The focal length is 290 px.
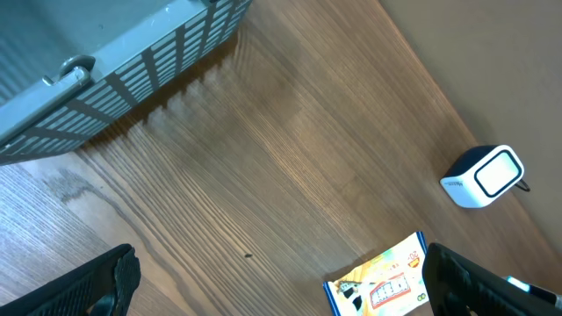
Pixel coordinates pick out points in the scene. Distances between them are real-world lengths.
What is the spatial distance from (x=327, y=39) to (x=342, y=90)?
101mm

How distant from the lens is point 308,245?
508mm

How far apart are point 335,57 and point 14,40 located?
493mm

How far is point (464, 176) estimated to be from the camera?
1.793ft

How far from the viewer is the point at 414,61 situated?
0.593 metres

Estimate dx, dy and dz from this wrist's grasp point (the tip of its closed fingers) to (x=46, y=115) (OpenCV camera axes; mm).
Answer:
(-191, -69, 135)

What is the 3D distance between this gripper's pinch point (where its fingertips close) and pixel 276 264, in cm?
42.1

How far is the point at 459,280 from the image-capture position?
0.076 meters

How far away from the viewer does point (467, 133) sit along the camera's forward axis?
629 millimetres

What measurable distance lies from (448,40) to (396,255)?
431mm

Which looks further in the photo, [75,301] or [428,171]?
[428,171]

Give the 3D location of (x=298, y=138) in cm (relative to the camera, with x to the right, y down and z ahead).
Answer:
(2.9, -3.6, 50.9)

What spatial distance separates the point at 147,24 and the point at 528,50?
571mm

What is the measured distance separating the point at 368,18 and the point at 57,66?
1.771ft

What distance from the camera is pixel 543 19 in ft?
1.401

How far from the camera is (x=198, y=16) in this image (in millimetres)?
268

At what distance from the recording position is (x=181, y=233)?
44.6 centimetres

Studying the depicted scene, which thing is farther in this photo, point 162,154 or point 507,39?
point 507,39

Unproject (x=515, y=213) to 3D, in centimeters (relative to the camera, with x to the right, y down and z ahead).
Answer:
(54.9, 13.0, 66.3)

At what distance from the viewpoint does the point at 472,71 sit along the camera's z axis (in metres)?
0.553

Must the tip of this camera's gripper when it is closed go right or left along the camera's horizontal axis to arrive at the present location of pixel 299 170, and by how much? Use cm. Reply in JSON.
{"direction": "right", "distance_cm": 3.2}

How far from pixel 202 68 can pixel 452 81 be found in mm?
507

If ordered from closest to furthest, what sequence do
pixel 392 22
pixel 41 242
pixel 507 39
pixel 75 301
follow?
pixel 75 301 < pixel 41 242 < pixel 507 39 < pixel 392 22

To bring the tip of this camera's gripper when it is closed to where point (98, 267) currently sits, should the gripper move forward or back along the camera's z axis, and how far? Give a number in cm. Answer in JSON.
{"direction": "back", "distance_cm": 1.9}

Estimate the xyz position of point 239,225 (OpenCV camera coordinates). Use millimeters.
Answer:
(-70, 110, 473)

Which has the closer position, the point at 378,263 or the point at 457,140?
the point at 378,263

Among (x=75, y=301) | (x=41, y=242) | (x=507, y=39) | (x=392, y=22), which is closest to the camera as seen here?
(x=75, y=301)
